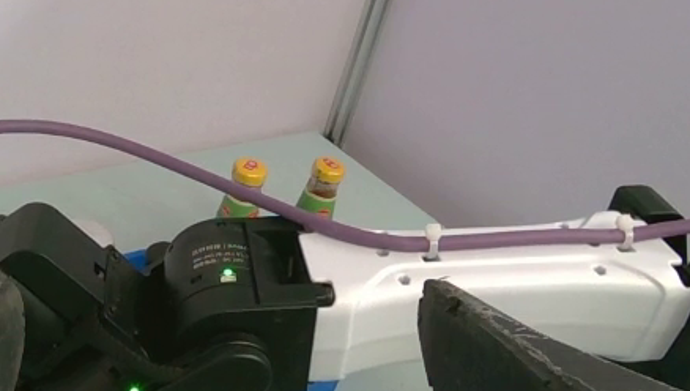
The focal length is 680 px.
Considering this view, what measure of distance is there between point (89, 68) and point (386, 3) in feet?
1.672

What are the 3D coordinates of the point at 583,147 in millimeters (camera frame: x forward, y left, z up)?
(951, -304, 62)

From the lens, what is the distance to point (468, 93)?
105.0cm

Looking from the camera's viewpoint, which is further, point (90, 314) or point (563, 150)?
point (563, 150)

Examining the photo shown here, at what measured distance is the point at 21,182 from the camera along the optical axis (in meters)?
0.818

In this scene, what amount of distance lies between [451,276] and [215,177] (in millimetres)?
131

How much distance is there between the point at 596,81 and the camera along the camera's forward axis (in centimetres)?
92.7

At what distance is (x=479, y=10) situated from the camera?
101.4 centimetres

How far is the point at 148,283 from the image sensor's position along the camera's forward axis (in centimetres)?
32.0

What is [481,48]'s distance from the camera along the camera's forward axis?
3.361ft

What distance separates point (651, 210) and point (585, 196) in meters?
0.606

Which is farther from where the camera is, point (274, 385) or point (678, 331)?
point (678, 331)

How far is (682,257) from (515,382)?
0.983 feet

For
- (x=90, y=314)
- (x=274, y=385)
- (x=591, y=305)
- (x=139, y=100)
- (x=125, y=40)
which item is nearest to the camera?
(x=90, y=314)

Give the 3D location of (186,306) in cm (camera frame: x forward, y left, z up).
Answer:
(28.4, 6.9, -4.8)

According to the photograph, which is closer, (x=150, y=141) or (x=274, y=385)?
(x=274, y=385)

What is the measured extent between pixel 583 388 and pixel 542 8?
931mm

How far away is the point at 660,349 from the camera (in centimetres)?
35.6

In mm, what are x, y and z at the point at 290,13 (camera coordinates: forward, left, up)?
(1009, 84, 268)

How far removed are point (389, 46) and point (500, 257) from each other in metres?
0.840

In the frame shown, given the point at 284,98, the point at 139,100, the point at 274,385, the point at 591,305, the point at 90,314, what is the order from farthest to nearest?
the point at 284,98, the point at 139,100, the point at 591,305, the point at 274,385, the point at 90,314

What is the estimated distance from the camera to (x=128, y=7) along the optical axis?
0.806 metres

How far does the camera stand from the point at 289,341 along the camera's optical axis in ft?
0.955
